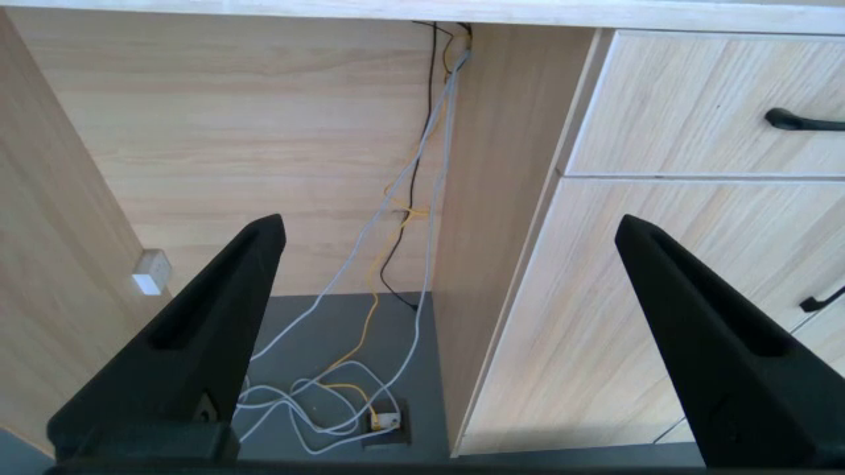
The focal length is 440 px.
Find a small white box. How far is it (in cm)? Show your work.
Location: (151, 275)
Opposite edges: (142, 292), (163, 251)
Size in pixels = √((163 − 142)² + (292 − 251)²) = 46 px
Real size ≈ 10.7 cm
Depth = focal length × real size ÷ size in pixels = 440 × 10.7 ÷ 46 = 102.3 cm
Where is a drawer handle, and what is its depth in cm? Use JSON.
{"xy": [784, 120], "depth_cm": 35.8}
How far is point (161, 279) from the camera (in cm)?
107.3
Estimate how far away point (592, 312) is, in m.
0.56
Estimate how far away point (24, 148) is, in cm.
73.9
